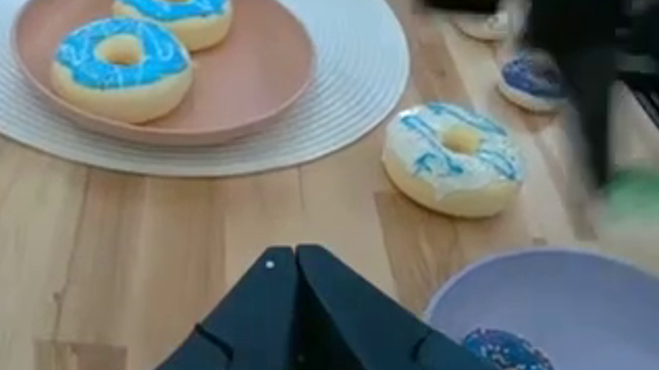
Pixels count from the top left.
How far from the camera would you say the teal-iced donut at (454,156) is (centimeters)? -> Maybe 38.3 centimeters.
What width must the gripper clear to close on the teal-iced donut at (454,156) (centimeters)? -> That'd be about 7.8 centimeters.
